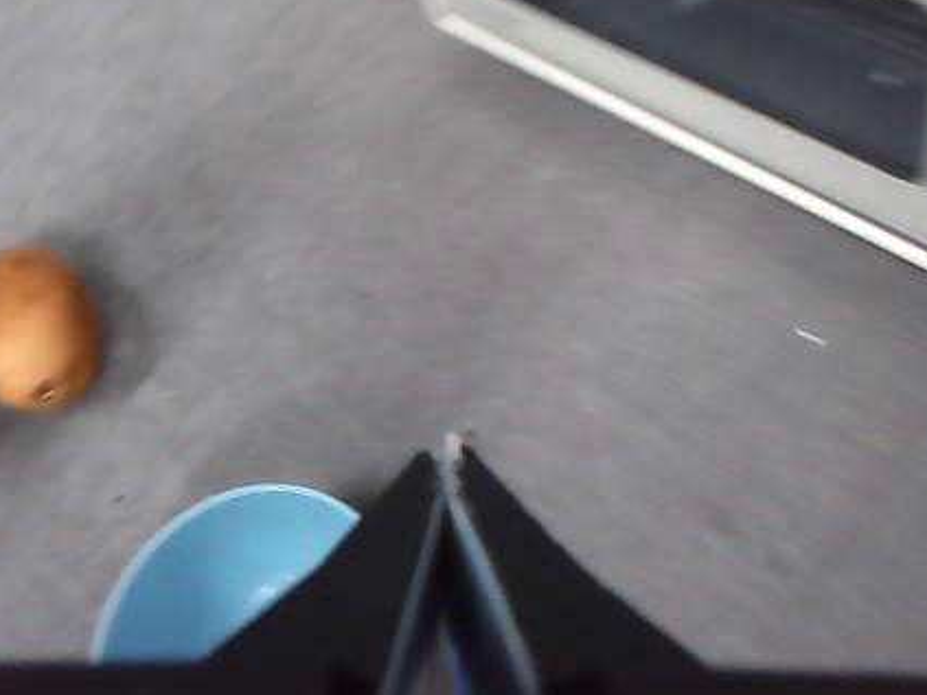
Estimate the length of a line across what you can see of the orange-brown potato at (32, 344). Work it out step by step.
Physical size ≈ 8.1 cm
Opposite edges: (5, 248), (51, 408)
Apparent size = √((51 - 5)² + (408 - 248)²) = 166 px
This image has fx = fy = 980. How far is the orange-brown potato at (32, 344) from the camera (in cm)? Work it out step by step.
Depth = focal length × physical size / apparent size = 980 × 8.1 / 166 = 47.8 cm
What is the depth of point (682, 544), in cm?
37.8
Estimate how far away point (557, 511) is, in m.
0.397
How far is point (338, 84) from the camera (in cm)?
55.2
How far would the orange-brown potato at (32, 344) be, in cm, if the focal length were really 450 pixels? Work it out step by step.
Depth = focal length × physical size / apparent size = 450 × 8.1 / 166 = 22.0 cm
